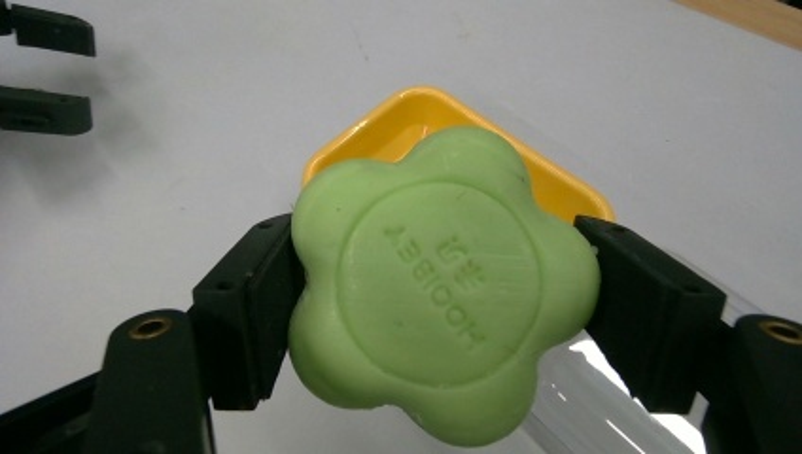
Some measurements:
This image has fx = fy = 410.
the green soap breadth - 5.6 cm.
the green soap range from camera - 6.9 cm.
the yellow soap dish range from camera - 22.2 cm.
